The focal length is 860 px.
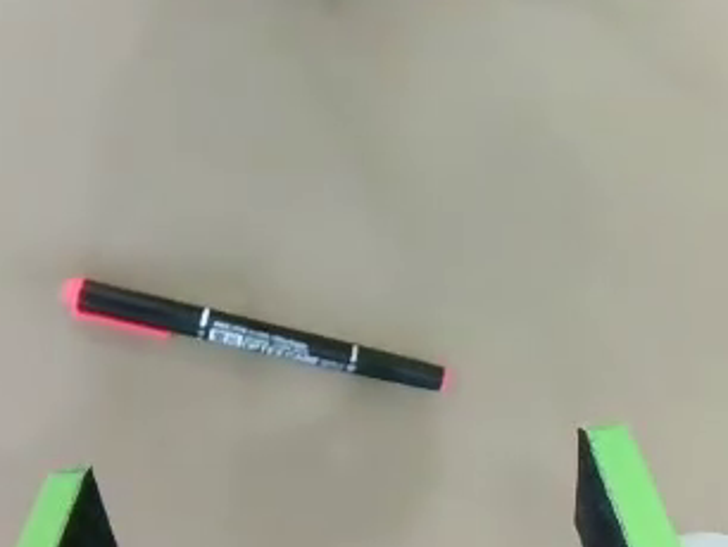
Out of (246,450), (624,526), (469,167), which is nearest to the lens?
(624,526)

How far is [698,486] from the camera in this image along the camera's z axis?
0.323 meters

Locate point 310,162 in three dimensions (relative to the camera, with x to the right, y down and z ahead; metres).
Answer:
(-0.019, -0.039, 0.307)

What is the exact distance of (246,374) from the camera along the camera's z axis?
0.298m

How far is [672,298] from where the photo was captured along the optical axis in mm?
326

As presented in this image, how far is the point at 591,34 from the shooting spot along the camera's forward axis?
1.079 feet

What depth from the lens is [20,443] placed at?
0.283 m

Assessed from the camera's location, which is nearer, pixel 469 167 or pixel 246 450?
pixel 246 450

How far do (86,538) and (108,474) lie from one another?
0.165 meters

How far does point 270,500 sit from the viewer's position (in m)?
0.296

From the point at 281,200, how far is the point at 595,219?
0.393ft

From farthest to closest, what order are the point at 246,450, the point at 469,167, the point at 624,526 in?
the point at 469,167
the point at 246,450
the point at 624,526

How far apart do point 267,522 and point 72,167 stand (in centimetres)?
14.3

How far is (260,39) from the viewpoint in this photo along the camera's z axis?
30.7cm

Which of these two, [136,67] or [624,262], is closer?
[136,67]

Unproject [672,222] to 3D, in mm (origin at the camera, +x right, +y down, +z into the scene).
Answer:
(123, -19, 329)

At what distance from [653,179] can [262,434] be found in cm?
17.9

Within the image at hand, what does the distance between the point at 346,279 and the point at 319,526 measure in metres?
0.089

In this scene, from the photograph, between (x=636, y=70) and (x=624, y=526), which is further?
(x=636, y=70)

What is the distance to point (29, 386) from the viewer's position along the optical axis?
0.285m

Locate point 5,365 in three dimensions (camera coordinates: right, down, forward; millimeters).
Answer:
(-125, 33, 284)

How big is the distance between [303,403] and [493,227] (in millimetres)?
94

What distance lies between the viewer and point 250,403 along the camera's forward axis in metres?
0.297
